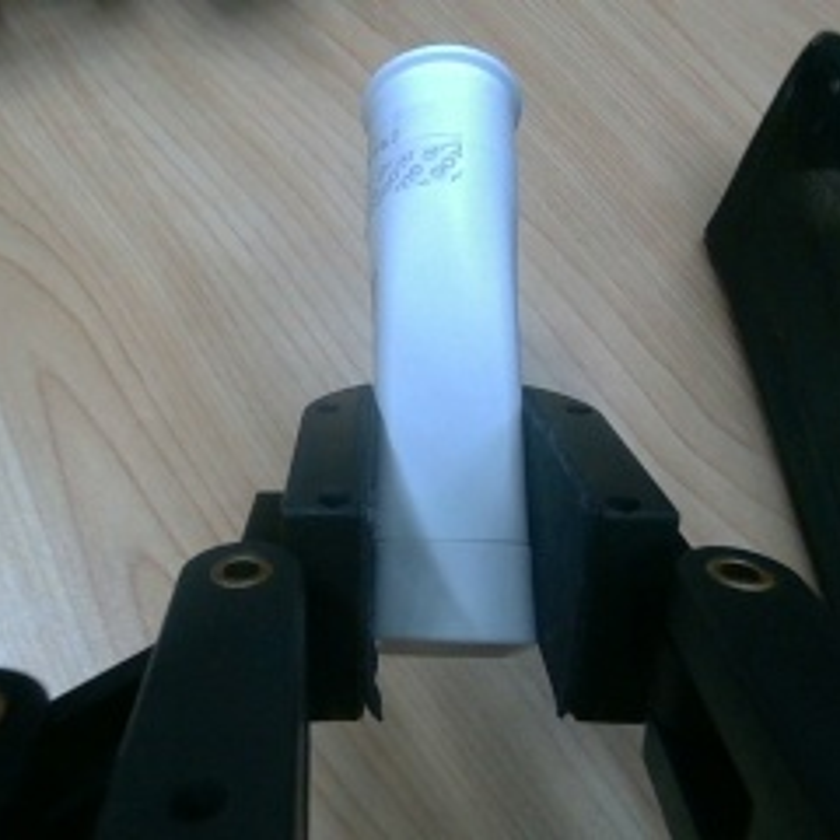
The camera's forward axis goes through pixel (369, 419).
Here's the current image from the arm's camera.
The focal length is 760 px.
Q: Determine the vector, in millimetres, from the camera's origin to the white squeeze tube, with components along x right, y down, z forward.
A: (11, -48, 117)
